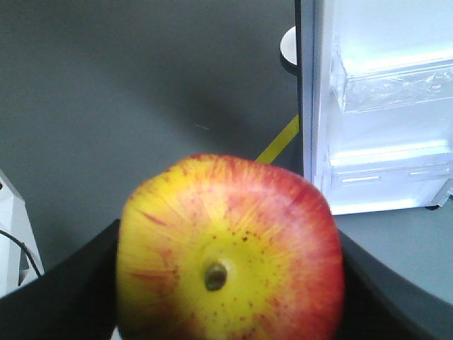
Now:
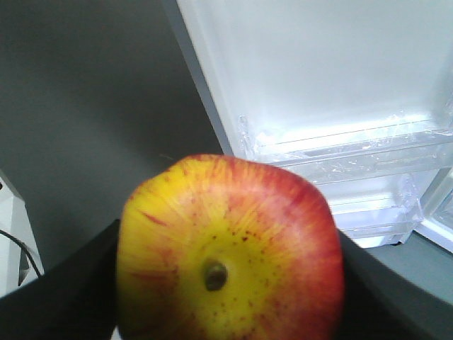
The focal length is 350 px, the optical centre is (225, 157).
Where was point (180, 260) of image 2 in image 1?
moved
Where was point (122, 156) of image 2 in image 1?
[159, 128]
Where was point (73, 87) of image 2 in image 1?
[108, 64]
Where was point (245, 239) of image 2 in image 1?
moved
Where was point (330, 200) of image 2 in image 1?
[385, 148]
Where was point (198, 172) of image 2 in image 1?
moved
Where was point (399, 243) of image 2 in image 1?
[437, 206]
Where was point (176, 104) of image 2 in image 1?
[210, 79]
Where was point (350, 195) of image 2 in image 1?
[406, 143]
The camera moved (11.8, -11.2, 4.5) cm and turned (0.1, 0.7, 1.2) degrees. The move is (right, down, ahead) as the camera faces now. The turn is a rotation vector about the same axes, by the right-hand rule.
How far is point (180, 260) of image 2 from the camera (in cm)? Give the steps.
Same point in image 1: it moved, so can't triangulate
Estimated depth ≈ 8.8 cm
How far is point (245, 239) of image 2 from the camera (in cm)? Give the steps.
Same point in image 1: it moved, so can't triangulate
Estimated depth ≈ 9.0 cm
